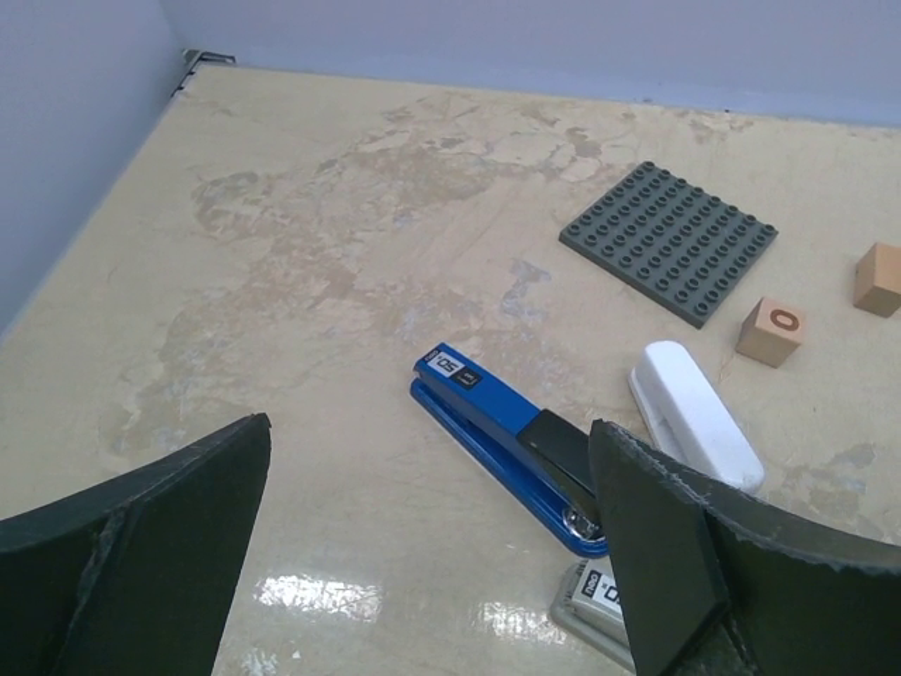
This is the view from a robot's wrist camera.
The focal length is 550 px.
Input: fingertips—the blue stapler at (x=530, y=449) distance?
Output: 14 centimetres.
